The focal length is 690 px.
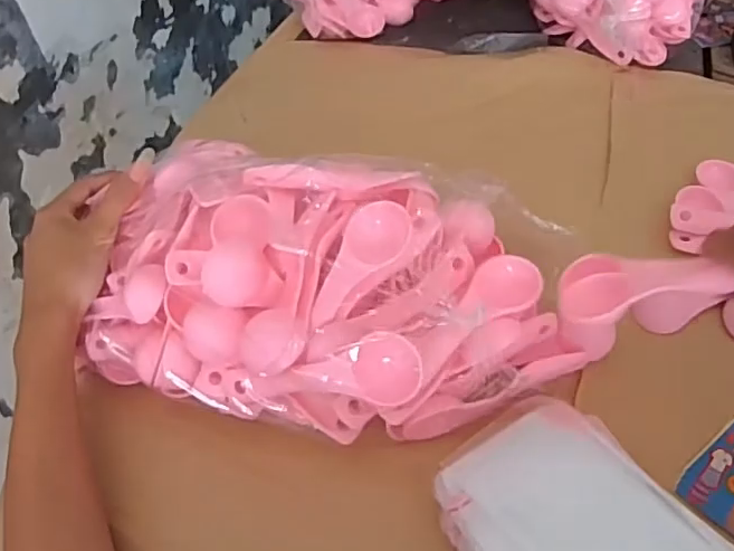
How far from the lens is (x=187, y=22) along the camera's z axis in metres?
1.19

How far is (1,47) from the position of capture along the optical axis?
32.65 inches

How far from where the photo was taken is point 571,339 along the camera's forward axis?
1.263ft

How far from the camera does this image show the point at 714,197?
1.394 feet

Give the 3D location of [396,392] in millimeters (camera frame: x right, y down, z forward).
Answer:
(14, 57, 332)

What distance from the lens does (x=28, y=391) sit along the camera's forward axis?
13.94 inches

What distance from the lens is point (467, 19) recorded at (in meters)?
0.66

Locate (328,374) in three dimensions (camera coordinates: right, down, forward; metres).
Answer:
(-0.019, 0.049, 0.336)

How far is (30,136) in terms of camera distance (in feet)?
3.03

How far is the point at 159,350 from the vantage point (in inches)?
15.11

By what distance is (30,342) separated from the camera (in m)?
0.37
